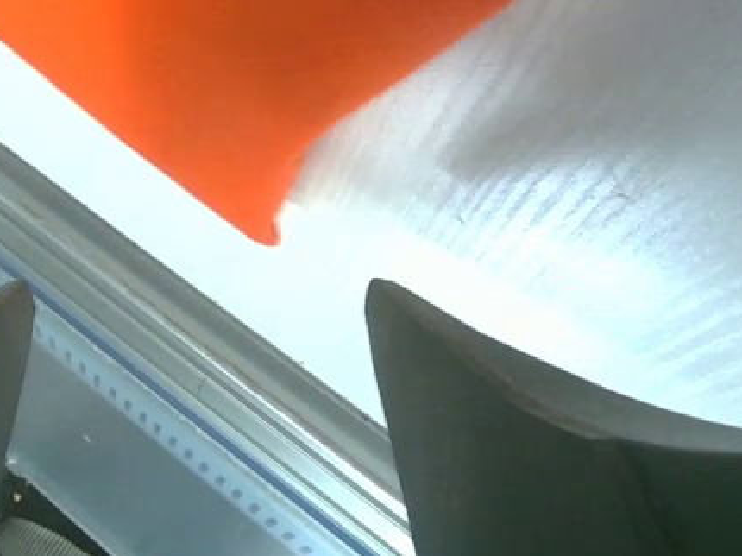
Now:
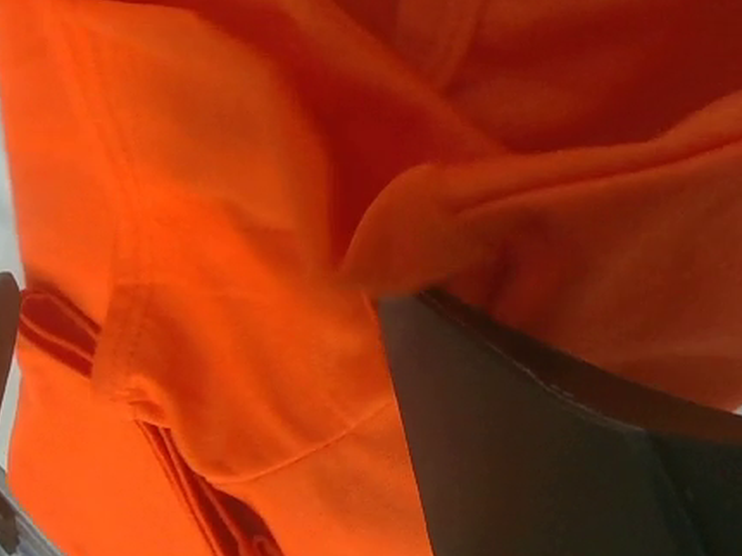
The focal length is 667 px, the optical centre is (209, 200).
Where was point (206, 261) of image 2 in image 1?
out of view
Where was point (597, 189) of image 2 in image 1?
out of view
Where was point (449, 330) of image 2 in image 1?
on the gripper
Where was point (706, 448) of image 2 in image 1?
on the gripper
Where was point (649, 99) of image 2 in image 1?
out of view
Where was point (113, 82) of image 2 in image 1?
out of view
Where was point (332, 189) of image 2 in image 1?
out of view
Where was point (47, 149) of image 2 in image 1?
out of view
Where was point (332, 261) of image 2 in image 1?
out of view
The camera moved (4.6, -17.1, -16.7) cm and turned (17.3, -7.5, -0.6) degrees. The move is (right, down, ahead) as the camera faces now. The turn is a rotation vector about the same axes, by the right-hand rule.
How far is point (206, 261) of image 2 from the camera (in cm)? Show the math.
In image 1: out of view, so can't triangulate
Depth ≈ 18.2 cm
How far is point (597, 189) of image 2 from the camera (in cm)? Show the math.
In image 1: out of view, so can't triangulate
Depth ≈ 9.8 cm
